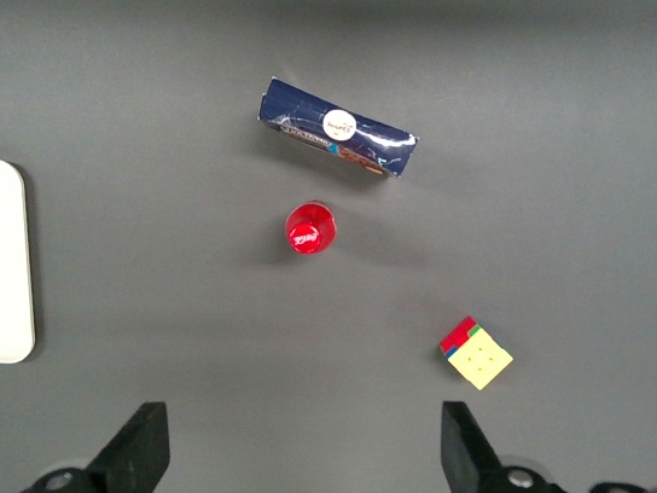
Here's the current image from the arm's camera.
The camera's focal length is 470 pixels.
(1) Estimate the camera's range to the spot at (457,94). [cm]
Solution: 56.4cm
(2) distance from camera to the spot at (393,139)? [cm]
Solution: 45.2cm
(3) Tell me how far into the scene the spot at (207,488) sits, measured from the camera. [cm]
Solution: 64.2cm
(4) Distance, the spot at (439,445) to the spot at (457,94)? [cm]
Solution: 45.9cm
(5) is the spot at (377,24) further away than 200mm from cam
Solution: yep
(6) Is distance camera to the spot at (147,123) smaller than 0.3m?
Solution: nope
